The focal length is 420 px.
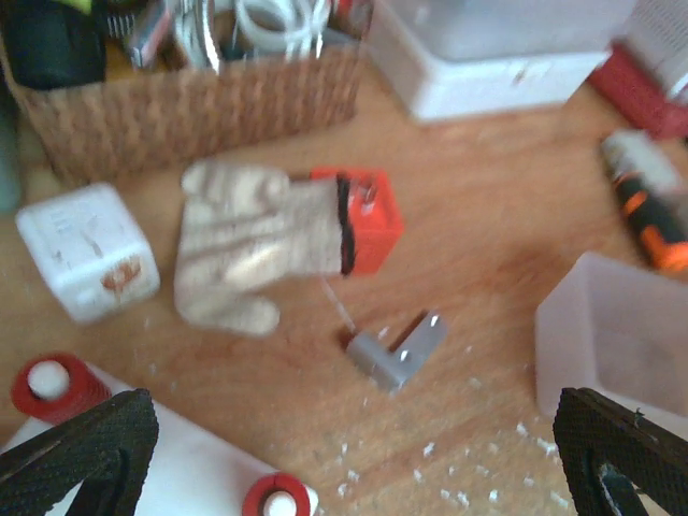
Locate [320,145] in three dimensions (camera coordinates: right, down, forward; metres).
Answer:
(-0.030, -0.114, 0.407)

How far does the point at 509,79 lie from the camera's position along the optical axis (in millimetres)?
447

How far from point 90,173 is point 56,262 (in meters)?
0.109

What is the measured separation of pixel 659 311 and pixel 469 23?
11.61 inches

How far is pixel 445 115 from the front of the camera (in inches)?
18.21

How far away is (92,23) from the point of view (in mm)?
271

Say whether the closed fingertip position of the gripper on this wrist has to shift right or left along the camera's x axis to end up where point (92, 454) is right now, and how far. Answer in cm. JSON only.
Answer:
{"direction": "left", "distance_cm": 4.7}

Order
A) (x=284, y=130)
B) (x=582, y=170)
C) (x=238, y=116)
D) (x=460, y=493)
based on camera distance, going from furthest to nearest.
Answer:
(x=582, y=170) → (x=284, y=130) → (x=238, y=116) → (x=460, y=493)

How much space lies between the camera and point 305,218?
0.911ft

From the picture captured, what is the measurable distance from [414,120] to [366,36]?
13.1 centimetres

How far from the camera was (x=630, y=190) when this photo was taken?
17.51 inches

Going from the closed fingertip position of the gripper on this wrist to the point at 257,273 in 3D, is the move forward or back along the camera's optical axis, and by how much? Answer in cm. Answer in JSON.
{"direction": "forward", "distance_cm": 17.4}

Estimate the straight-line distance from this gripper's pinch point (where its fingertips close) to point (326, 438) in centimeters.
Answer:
18.7

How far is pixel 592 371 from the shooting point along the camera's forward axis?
0.251 m

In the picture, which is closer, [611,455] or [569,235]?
[611,455]

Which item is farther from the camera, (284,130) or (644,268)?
(644,268)

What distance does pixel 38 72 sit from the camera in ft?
0.822

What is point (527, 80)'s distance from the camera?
0.461 m

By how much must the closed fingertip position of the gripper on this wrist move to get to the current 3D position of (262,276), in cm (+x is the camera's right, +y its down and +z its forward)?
(-5.8, -2.5, 17.6)

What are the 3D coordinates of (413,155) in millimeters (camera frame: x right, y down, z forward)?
(63, -110, 428)

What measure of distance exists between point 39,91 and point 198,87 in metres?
0.096

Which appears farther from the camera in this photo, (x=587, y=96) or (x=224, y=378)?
(x=587, y=96)

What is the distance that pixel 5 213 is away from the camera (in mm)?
292

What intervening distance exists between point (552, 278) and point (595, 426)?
1.080 ft

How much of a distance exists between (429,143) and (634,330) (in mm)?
260

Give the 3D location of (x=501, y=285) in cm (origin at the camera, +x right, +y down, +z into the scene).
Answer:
(13.0, 1.9, 36.2)

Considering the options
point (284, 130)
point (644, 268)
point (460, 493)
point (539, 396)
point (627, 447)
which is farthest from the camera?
point (644, 268)
